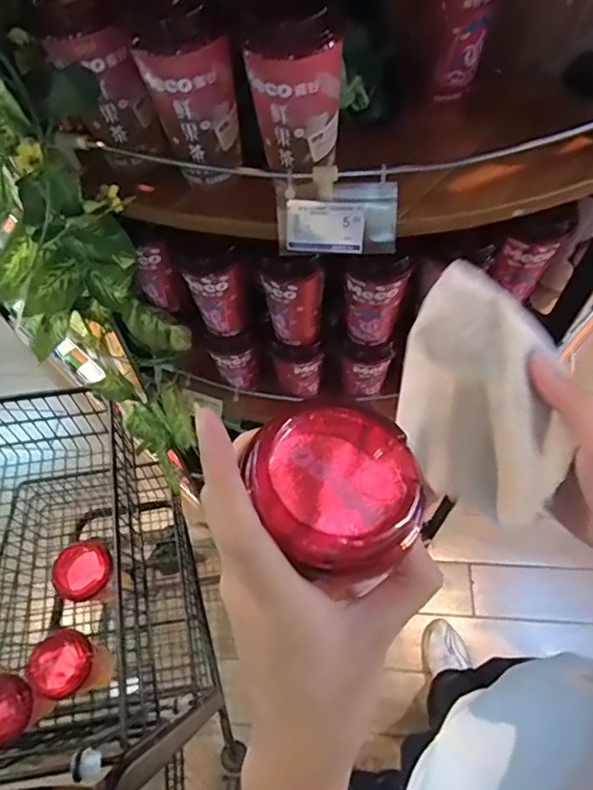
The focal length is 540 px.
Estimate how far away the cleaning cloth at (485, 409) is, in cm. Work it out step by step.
Edge pixels: (483, 271), (485, 515)
True span ≈ 15.7 cm
Span in pixels = √((485 − 483)² + (515 − 271)²) = 244 px
Depth = focal length × true span ÷ span in pixels = 540 × 15.7 ÷ 244 = 34.7 cm
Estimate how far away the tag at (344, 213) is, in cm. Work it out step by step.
Edge pixels: (278, 218), (398, 218)
True span ≈ 10.3 cm
Span in pixels = 398 − 278 = 120 px
Depth = focal length × true span ÷ span in pixels = 540 × 10.3 ÷ 120 = 46.4 cm
